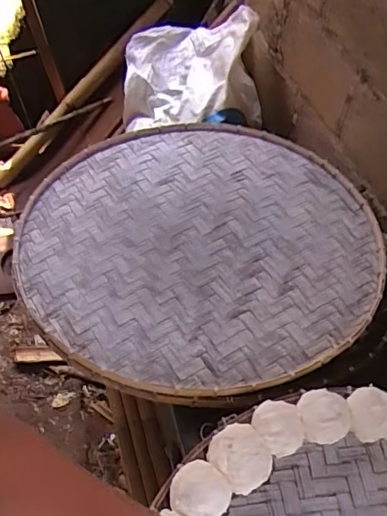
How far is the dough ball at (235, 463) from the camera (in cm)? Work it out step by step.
Edge pixels: (218, 432), (261, 485)
Physical span ≈ 10.4 cm
Apparent span = √((261 - 218)² + (485 - 432)²) = 68 px
Focal length ≈ 520 px
Depth = focal length × physical span / apparent span = 520 × 10.4 / 68 = 79.5 cm
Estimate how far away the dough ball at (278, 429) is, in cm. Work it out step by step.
Edge pixels: (261, 403), (296, 452)
Physical span ≈ 9.3 cm
Apparent span = √((296 - 261)² + (452 - 403)²) = 60 px
Depth = focal length × physical span / apparent span = 520 × 9.3 / 60 = 80.6 cm
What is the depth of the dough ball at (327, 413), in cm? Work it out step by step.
Edge pixels: (323, 389), (323, 445)
Physical span ≈ 8.9 cm
Apparent span = 445 - 389 = 56 px
Depth = focal length × physical span / apparent span = 520 × 8.9 / 56 = 82.6 cm
